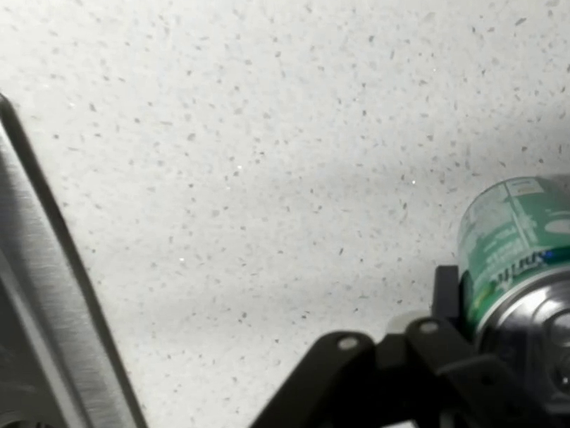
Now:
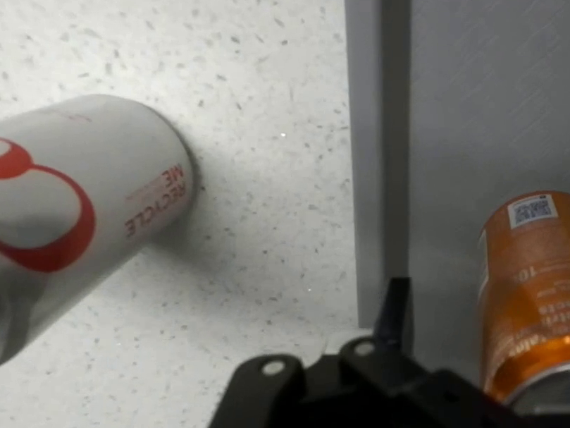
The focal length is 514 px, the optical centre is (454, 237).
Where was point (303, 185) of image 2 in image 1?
out of view
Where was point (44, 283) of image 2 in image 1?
out of view
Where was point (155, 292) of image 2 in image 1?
out of view
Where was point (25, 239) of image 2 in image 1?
out of view
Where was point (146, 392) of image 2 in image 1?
out of view
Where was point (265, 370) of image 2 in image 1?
on the gripper
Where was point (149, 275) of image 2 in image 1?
out of view
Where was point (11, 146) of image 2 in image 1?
out of view
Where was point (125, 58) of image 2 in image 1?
out of view
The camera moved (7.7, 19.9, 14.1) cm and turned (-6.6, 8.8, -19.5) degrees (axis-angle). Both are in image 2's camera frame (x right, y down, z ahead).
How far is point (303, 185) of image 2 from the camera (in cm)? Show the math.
Match in image 1: out of view, so can't triangulate
Depth ≈ 21.4 cm
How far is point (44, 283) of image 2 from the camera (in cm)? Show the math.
Match in image 1: out of view, so can't triangulate
Depth ≈ 13.1 cm
